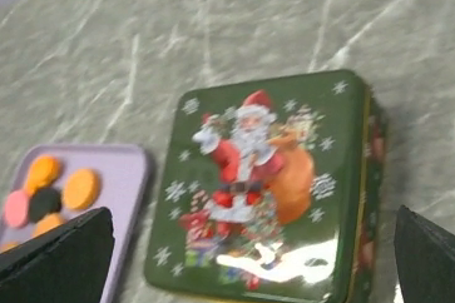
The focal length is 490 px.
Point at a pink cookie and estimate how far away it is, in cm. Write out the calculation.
Position in the image: (16, 202)
Endpoints: (16, 190), (16, 227)
Apparent span = 227 - 190 = 37 px
Real span ≈ 4.4 cm
Distance from the camera = focal length × real span / apparent span = 490 × 4.4 / 37 = 58.3 cm
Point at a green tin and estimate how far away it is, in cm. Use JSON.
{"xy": [265, 225], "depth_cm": 34.4}
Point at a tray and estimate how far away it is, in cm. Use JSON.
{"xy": [120, 164], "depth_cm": 53.4}
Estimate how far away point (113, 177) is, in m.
0.533
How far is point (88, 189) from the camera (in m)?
0.529
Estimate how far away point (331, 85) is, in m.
0.354
